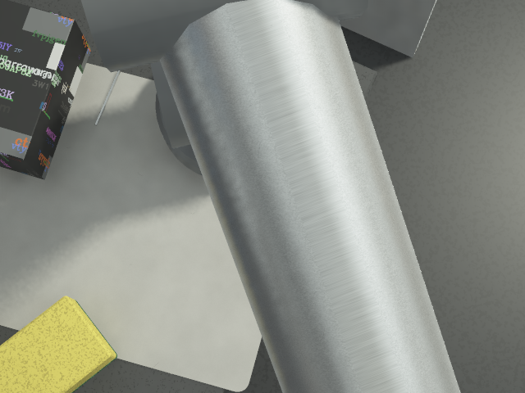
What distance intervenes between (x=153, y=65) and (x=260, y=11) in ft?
1.252

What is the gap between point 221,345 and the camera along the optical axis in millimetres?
847

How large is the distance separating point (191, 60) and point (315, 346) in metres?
0.127

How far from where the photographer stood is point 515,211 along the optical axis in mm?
1480

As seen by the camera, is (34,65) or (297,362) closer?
(297,362)

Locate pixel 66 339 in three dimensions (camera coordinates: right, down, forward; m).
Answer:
(-0.164, 0.120, 0.813)

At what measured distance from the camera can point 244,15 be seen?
365 millimetres

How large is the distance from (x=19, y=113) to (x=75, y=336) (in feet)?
0.636

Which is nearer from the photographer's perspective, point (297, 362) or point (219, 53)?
point (219, 53)

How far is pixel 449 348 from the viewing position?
1.439 m

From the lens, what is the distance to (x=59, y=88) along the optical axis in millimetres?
843

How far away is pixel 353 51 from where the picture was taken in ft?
5.037

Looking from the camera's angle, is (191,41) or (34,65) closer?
(191,41)

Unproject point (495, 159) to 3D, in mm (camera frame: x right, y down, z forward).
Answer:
(360, -58, 1497)

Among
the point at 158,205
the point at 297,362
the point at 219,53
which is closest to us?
the point at 219,53

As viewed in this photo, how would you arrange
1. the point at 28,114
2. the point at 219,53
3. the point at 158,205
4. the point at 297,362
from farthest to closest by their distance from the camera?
the point at 158,205, the point at 28,114, the point at 297,362, the point at 219,53

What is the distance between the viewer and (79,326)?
2.673 ft

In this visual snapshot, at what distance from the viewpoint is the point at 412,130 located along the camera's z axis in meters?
1.508

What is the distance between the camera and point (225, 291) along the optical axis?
0.857 m

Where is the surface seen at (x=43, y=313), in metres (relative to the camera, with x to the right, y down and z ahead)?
(-0.185, 0.099, 0.818)

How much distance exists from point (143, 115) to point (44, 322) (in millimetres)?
210

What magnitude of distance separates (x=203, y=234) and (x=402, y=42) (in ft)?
2.405

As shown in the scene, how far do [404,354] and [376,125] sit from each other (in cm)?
113.1
